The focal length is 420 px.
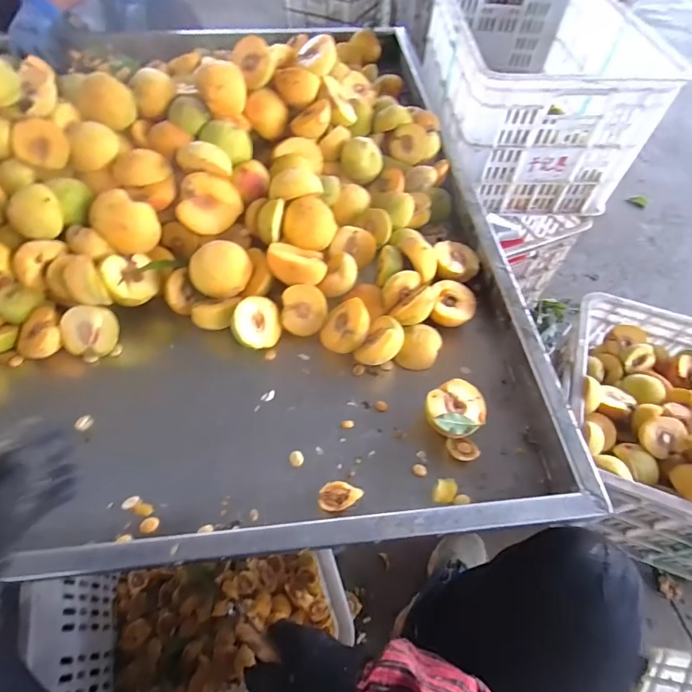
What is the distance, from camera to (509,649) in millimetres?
625

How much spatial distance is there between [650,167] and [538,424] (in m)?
1.723

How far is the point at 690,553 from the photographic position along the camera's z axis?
70.5 centimetres

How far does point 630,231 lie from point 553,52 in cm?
58.5

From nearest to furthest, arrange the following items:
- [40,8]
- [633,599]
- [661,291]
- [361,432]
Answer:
[633,599]
[361,432]
[40,8]
[661,291]

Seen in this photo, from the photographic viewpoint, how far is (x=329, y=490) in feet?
1.412

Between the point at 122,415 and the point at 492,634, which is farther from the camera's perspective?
the point at 492,634

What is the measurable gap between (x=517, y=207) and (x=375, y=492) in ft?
2.360

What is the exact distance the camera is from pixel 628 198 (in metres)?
1.454

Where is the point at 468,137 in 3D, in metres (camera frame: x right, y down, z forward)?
(0.229, -0.392, 0.789)

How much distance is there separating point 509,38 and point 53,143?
1.134 metres

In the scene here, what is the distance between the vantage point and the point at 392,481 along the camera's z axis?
45.3 centimetres

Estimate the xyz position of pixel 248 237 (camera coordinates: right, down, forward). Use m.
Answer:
(-0.140, -0.157, 0.607)

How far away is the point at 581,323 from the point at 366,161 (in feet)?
1.536

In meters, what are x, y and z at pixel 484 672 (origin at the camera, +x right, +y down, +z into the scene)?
(0.207, 0.486, 0.626)

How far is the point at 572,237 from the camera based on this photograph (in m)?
0.941

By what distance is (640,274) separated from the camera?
1253 millimetres

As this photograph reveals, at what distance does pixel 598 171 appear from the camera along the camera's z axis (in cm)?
83.4

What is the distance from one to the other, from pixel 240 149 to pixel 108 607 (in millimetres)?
716

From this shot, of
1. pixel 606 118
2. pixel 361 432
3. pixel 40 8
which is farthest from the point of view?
pixel 40 8

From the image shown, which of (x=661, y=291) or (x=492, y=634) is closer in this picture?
(x=492, y=634)

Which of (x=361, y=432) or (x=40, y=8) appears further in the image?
(x=40, y=8)

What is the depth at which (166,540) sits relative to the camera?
36.3 centimetres
